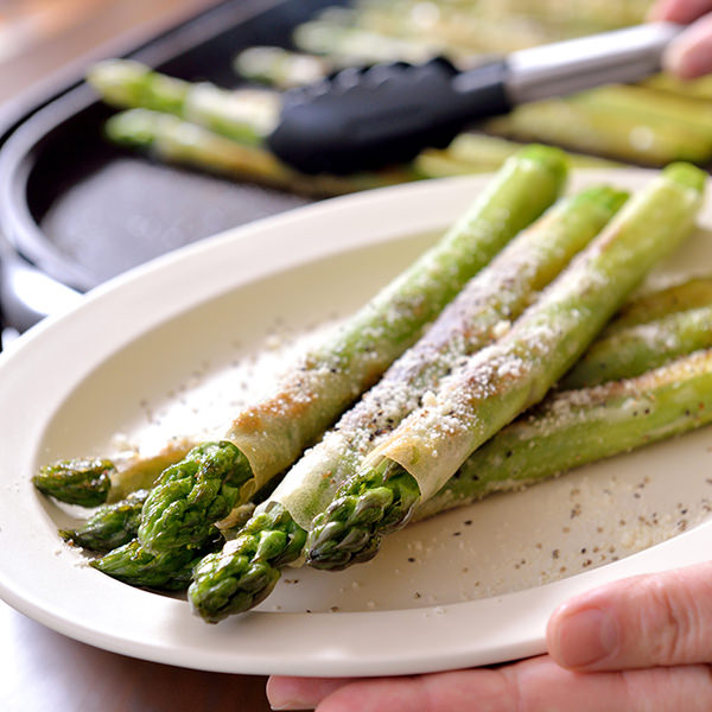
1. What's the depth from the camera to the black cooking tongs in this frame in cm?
52.1 centimetres
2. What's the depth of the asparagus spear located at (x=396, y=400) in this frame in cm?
35.1 centimetres
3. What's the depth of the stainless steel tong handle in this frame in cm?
52.3 centimetres
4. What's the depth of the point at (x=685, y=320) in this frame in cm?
38.6 centimetres
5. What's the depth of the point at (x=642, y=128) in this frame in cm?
56.5 centimetres
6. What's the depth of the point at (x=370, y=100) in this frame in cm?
52.4 centimetres
